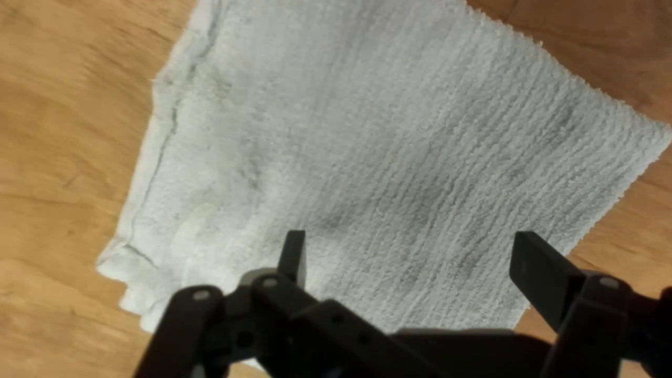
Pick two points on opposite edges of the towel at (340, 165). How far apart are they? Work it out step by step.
Actual size ≈ 22.4 cm
Edge pixels: (136, 165), (647, 165)
Size in the image = 647 - 136 = 511 px
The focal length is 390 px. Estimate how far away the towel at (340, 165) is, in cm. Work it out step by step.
Distance = focal length · actual size / size in the image = 390 · 22.4 / 511 = 17.1 cm
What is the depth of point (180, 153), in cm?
17.7
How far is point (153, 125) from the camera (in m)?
0.172
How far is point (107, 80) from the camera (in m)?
0.168
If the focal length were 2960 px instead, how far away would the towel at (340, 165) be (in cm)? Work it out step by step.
Distance = focal length · actual size / size in the image = 2960 · 22.4 / 511 = 129.8 cm
